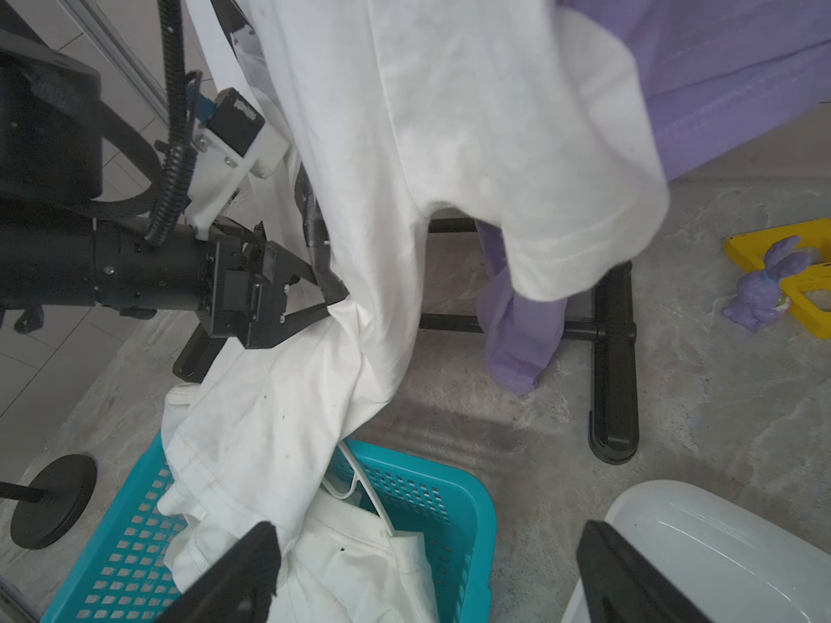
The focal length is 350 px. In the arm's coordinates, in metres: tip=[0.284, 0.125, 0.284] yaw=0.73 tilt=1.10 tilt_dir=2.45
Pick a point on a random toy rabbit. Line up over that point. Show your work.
Random toy rabbit: pixel (764, 285)
Going straight down, the gripper lands at: (513, 584)
Offset right in the picture ≈ 0.260 m
Offset up in the picture ≈ 0.211 m
Picture right, in the arm's axes = (cos(yaw), sin(yaw)) = (cos(0.73), sin(0.73)) = (0.745, 0.667)
Picture up, in the arm's axes = (-sin(yaw), cos(yaw)) = (-0.667, 0.745)
Move = offset right · picture right + offset up · picture up = 0.260 · (0.745, 0.667) + 0.211 · (-0.667, 0.745) = (0.053, 0.331) m
New position = tip + move = (0.284, 0.125) + (0.053, 0.331) = (0.337, 0.456) m
Length of the move = √(0.053² + 0.331²) = 0.335 m
Already lined up (within 0.02 m)? 0.335 ≥ 0.02, so no
